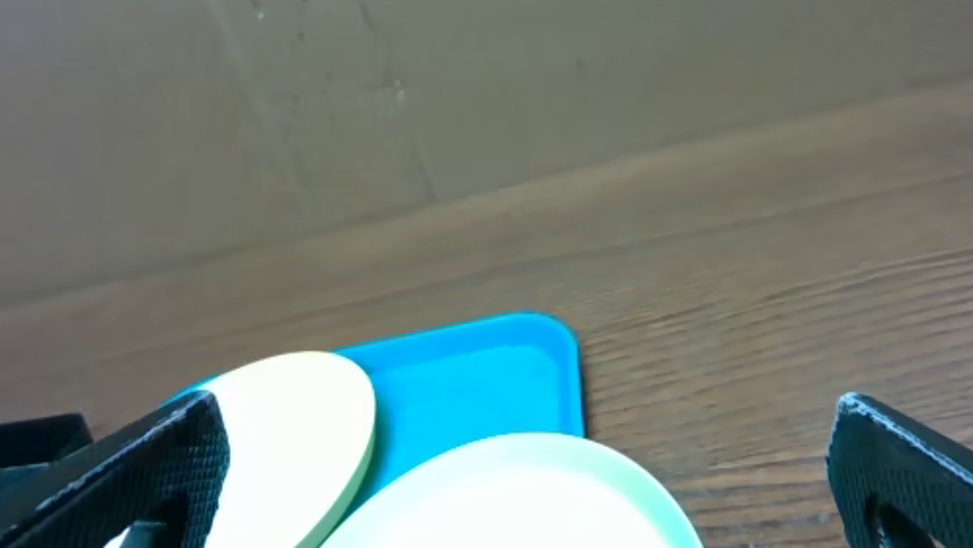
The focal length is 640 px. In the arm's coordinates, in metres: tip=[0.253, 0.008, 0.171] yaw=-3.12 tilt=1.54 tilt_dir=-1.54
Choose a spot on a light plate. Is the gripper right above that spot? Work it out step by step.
Light plate: pixel (531, 506)
Where the gripper would land: below the image
Error right in the image ≈ -0.046 m
Error up in the image ≈ 0.122 m
Image right, in the arm's axes = (cos(yaw), sin(yaw)) = (cos(-3.12), sin(-3.12)) = (-1.000, -0.022)
Image up, in the arm's axes = (-sin(yaw), cos(yaw)) = (0.022, -1.000)
Move = error right · image right + error up · image up = -0.046 · (-1.000, -0.022) + 0.122 · (0.022, -1.000) = (0.049, -0.121) m
New position = tip + move = (0.253, 0.008) + (0.049, -0.121) = (0.302, -0.113) m
Length of the move = √(0.049² + (-0.121)²) = 0.131 m
Lined up (within 0.02 m)? 0.131 ≥ 0.02, so no
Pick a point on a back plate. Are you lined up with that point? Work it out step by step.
Back plate: pixel (287, 433)
Where the gripper would land: below the image
Error right in the image ≈ -0.206 m
Error up in the image ≈ 0.213 m
Image right, in the arm's axes = (cos(yaw), sin(yaw)) = (cos(-3.12), sin(-3.12)) = (-1.000, -0.022)
Image up, in the arm's axes = (-sin(yaw), cos(yaw)) = (0.022, -1.000)
Move = error right · image right + error up · image up = -0.206 · (-1.000, -0.022) + 0.213 · (0.022, -1.000) = (0.211, -0.208) m
New position = tip + move = (0.253, 0.008) + (0.211, -0.208) = (0.464, -0.200) m
Length of the move = √(0.211² + (-0.208)²) = 0.296 m
Lined up (within 0.02 m)? 0.296 ≥ 0.02, so no
